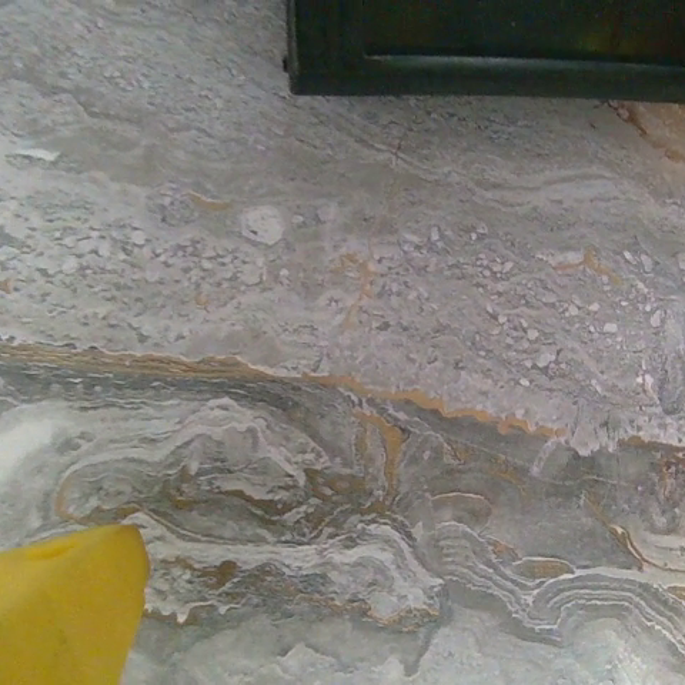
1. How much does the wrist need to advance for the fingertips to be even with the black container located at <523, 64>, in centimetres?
Approx. 6.8 cm.
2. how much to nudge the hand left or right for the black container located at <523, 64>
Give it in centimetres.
Right by 2.2 cm.
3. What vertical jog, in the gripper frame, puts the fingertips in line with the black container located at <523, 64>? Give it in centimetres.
Up by 7.4 cm.
